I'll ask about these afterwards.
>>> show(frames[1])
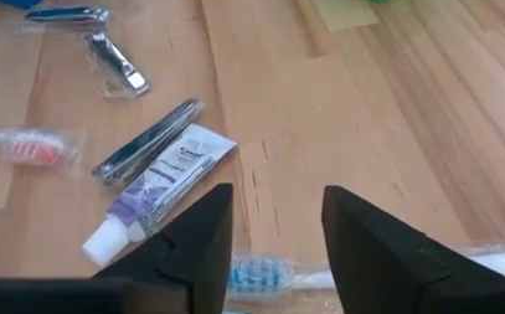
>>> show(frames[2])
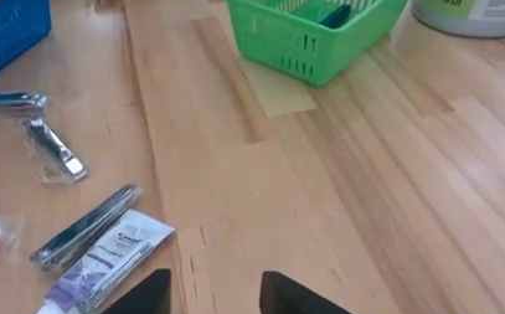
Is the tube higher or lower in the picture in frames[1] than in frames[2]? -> Higher.
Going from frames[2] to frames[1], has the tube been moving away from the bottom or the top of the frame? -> The bottom.
